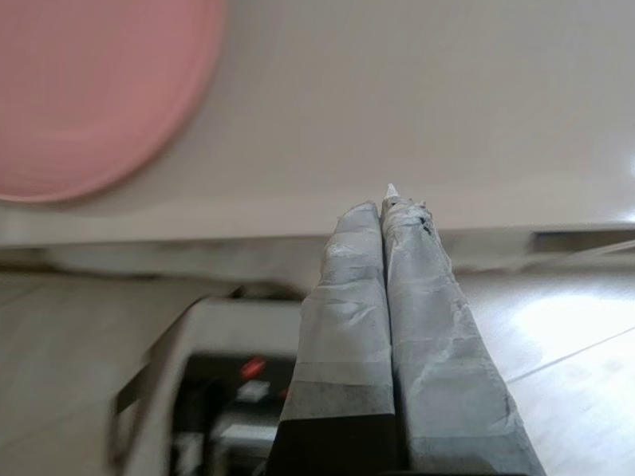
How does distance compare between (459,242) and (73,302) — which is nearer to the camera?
(459,242)

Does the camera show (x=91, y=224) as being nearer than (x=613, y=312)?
Yes

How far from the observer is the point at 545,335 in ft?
3.47

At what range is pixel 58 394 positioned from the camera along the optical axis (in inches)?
51.78

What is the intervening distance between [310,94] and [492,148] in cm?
9.8

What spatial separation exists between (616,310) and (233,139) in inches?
40.66

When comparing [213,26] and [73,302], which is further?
[73,302]

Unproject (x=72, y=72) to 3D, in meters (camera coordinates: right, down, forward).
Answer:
(-0.140, -0.095, 0.300)

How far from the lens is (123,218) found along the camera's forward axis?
0.28m

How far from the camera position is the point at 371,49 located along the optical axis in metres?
0.27

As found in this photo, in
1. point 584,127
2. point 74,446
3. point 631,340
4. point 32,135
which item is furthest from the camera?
point 74,446

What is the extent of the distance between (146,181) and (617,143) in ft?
0.80

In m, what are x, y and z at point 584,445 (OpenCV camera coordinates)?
(0.555, 0.431, 1.024)

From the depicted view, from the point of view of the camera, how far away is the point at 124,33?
295 millimetres

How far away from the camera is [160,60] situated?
289 millimetres

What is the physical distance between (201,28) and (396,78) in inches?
4.35

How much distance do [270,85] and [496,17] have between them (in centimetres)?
12.2

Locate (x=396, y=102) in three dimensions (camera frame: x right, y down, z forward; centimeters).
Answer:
(4.1, -6.9, 26.1)

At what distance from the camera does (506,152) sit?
0.25 meters

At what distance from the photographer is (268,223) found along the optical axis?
0.878 feet

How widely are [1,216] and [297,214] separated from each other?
173 millimetres

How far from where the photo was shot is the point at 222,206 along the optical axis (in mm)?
273

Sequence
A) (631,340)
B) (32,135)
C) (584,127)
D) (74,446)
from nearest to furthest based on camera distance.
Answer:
(584,127)
(32,135)
(631,340)
(74,446)
